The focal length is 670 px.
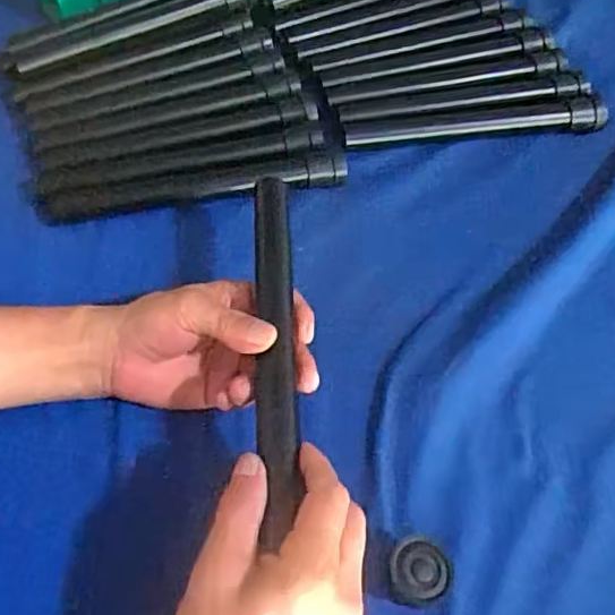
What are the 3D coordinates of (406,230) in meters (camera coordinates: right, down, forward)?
(0.079, -0.063, 0.538)

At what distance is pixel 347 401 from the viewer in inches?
17.98

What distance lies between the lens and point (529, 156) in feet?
1.938

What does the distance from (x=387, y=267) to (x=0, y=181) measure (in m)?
0.336

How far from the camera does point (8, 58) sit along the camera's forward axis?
1.947 feet

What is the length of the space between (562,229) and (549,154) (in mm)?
87

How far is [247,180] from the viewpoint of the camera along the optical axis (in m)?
0.543

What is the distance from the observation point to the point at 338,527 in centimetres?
33.0

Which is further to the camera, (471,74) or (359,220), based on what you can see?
(471,74)

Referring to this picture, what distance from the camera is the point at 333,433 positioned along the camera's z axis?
0.446 meters

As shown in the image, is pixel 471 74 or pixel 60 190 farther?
pixel 471 74

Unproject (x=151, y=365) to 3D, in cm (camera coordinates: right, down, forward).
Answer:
(-9.9, 3.6, 42.3)

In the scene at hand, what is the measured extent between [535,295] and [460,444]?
0.446ft

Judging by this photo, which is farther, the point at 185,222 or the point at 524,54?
the point at 524,54

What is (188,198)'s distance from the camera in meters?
0.537

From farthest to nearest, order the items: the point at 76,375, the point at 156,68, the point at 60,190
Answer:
the point at 156,68
the point at 60,190
the point at 76,375

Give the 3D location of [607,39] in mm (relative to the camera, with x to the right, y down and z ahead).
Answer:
(320, -287, 697)

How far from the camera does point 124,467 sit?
0.446 metres

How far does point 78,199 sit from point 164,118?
0.108 metres

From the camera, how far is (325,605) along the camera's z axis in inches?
12.16

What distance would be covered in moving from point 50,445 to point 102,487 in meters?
0.044

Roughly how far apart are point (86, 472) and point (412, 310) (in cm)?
25.1

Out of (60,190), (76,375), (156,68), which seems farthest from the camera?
(156,68)
